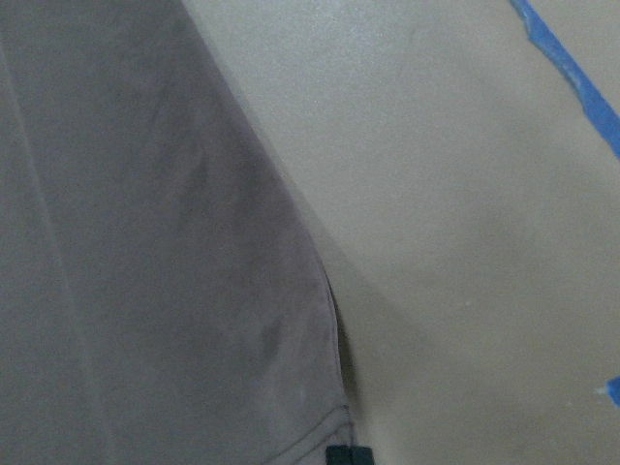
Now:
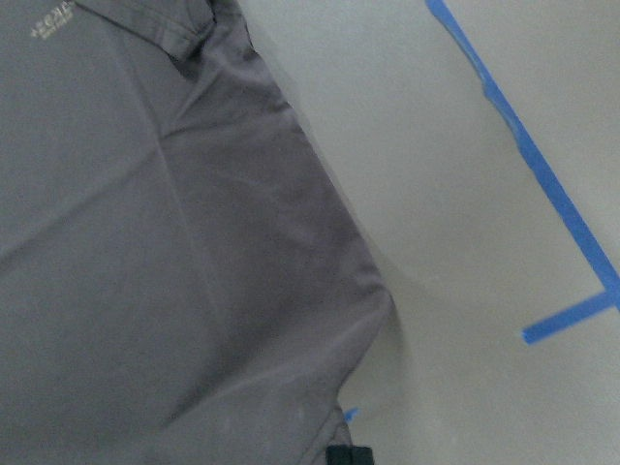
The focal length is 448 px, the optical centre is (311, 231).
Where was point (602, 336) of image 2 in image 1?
out of view
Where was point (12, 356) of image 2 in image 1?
out of view
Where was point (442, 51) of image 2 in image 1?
out of view
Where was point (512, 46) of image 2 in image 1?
out of view
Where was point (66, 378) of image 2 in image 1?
out of view
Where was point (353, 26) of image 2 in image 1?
out of view
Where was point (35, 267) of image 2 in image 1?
out of view
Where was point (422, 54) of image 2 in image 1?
out of view
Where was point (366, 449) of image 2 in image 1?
on the gripper
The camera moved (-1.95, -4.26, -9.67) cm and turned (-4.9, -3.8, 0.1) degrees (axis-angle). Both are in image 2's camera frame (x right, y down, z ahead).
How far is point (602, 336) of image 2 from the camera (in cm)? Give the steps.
Match in image 1: out of view, so can't triangulate
Depth ≈ 26.1 cm
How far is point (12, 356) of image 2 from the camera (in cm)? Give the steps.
Match in image 1: out of view, so can't triangulate
Depth ≈ 34.3 cm
